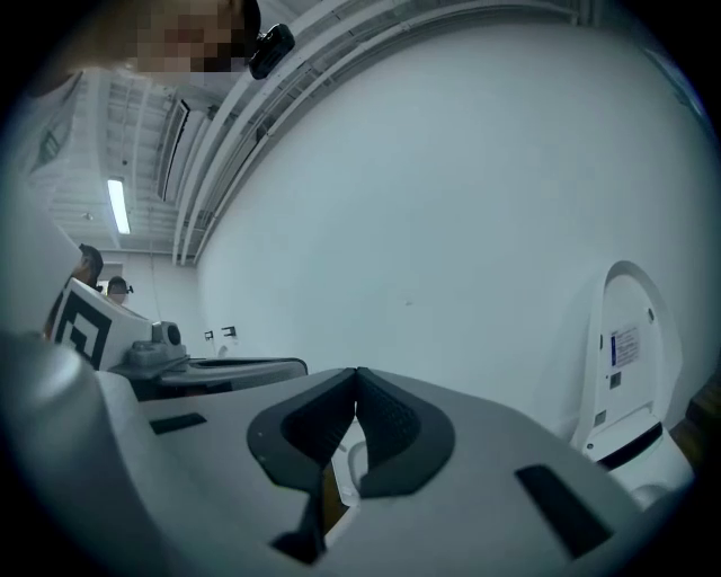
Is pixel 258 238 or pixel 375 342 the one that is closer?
pixel 375 342

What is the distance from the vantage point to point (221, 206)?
1.61 m

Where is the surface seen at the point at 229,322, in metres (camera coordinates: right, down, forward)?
(-1.379, 0.403, 1.511)

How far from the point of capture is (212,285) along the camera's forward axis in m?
1.90

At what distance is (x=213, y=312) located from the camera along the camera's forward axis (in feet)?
6.18

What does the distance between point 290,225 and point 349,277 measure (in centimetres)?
53.8

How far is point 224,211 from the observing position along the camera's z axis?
5.642 feet

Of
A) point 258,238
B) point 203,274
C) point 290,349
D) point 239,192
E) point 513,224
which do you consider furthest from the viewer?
point 203,274

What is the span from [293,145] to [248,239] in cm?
81.4

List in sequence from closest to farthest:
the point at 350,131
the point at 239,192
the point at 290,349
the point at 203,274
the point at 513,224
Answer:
the point at 513,224 < the point at 350,131 < the point at 290,349 < the point at 239,192 < the point at 203,274

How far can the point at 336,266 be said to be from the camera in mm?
746

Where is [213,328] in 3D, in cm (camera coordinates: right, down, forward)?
(-206.4, 61.8, 191.8)

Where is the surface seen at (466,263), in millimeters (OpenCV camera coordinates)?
(332, -67, 481)

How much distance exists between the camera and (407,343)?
57.6 cm

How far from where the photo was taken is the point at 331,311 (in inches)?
29.84

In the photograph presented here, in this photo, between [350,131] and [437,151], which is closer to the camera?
[437,151]

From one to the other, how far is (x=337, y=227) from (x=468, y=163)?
0.58m

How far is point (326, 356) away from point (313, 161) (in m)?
1.07

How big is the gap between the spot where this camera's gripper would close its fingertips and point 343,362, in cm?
68.7

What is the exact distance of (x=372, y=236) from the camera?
0.66m

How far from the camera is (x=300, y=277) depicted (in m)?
0.88

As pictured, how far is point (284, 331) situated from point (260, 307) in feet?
1.05

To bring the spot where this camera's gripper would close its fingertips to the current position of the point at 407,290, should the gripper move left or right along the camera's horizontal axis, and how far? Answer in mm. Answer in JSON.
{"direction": "right", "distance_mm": 169}

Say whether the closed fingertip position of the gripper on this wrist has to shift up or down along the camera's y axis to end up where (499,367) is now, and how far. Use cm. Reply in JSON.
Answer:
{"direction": "down", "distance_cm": 20.8}

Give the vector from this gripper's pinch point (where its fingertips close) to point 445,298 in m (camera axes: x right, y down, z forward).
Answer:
(0.280, -0.009, 0.408)

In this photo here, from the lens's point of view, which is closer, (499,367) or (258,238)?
(499,367)

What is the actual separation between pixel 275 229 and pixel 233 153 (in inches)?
43.67
